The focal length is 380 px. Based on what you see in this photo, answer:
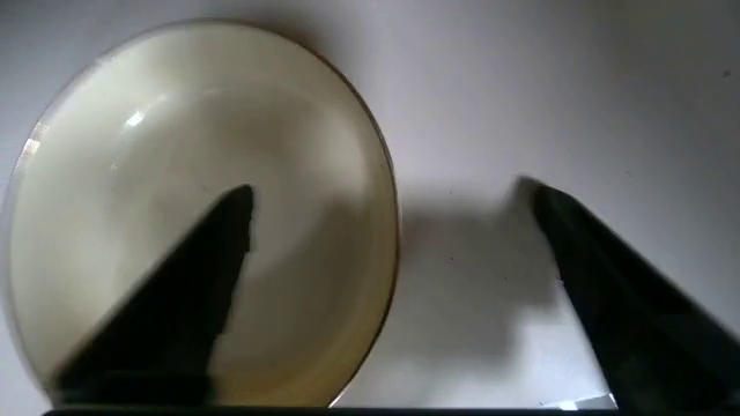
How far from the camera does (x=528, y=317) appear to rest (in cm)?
15.4

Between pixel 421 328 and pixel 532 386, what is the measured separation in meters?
0.048

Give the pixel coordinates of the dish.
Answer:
(197, 208)

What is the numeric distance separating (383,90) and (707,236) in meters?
0.143

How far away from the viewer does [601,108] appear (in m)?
0.159

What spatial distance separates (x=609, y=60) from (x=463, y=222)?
0.305ft

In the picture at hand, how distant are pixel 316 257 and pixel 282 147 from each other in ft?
0.180

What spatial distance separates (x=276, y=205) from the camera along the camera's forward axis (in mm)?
184

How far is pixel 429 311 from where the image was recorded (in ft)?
0.531

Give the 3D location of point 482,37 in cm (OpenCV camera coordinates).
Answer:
(5.2, -7.6, 17.2)

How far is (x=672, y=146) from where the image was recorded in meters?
0.152

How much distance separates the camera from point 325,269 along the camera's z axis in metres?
0.175

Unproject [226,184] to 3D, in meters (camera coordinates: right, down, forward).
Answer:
(-0.070, -0.010, 0.187)

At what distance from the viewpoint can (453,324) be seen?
160 millimetres

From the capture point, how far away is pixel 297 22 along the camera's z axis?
0.606 ft
